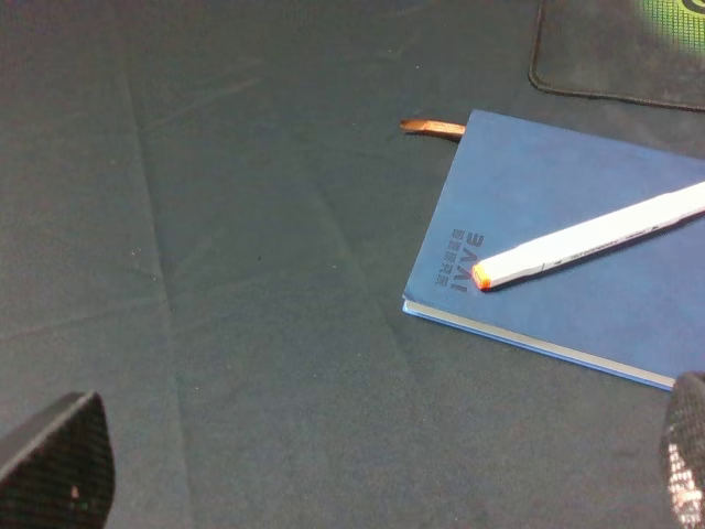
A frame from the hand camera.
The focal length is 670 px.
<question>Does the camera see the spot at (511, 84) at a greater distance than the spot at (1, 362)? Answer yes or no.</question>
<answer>Yes.</answer>
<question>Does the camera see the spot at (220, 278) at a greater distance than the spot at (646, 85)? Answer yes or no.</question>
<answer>No.</answer>
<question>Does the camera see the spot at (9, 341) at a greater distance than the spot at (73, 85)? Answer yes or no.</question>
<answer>No.</answer>
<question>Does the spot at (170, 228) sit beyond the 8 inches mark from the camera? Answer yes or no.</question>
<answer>Yes.</answer>
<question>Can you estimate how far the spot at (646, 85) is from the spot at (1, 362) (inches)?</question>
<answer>Approximately 18.0 inches.</answer>
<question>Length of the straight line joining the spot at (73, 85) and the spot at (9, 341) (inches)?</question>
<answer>Approximately 8.5 inches.</answer>
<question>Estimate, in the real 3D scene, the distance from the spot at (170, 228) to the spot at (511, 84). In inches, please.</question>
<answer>Approximately 10.4 inches.</answer>
